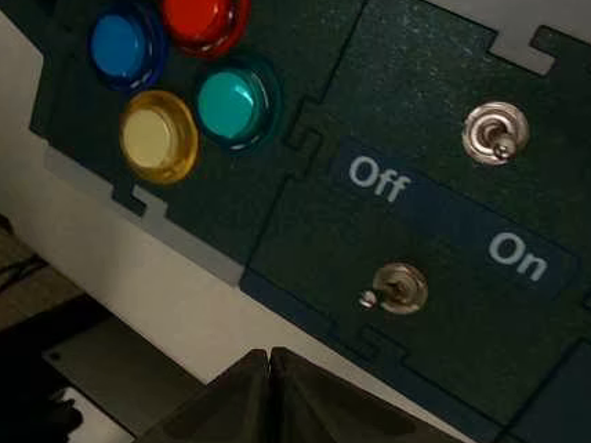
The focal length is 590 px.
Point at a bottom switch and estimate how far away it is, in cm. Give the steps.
Position in the image: (398, 290)
Edges: (372, 283), (428, 294)
Span in the image = sqrt((428 - 372)**2 + (294 - 283)**2) = 57 px
Physical span ~ 1.7 cm
Depth = focal length * physical span / span in the image = 590 * 1.7 / 57 = 17.6 cm
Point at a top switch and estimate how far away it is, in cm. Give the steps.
Position in the image: (495, 133)
Edges: (495, 101), (495, 164)
Span in the image = 164 - 101 = 63 px
Physical span ~ 1.7 cm
Depth = focal length * physical span / span in the image = 590 * 1.7 / 63 = 15.9 cm
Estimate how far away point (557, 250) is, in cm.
16.3
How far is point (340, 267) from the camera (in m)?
0.195
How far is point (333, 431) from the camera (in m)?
0.090
